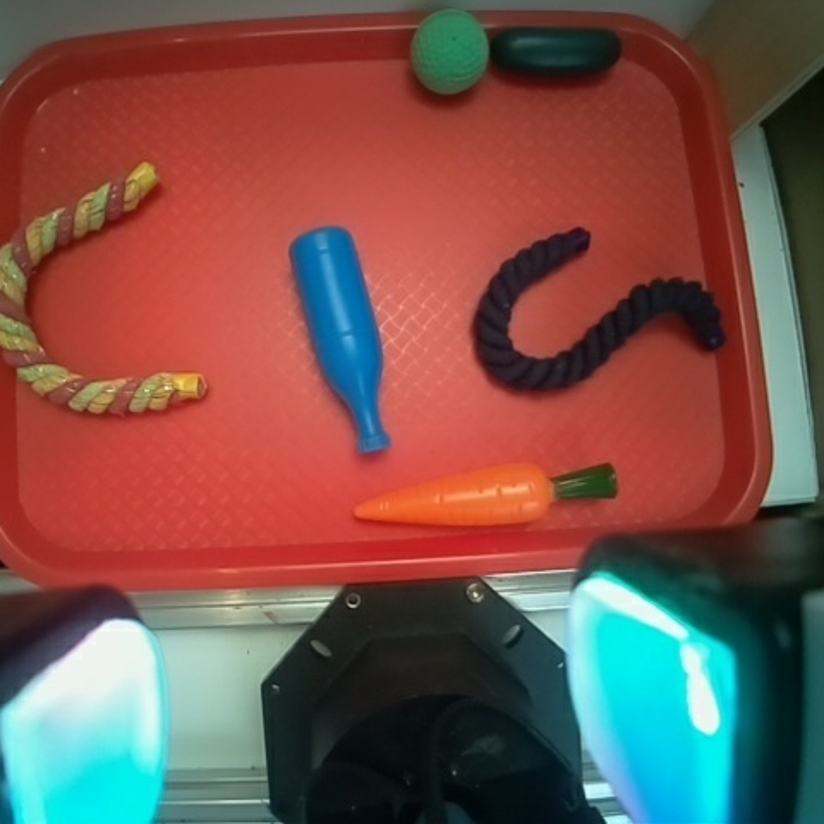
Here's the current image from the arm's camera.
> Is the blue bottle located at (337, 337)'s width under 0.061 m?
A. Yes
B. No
A.
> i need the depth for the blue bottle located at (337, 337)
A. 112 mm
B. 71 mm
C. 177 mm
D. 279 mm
D.
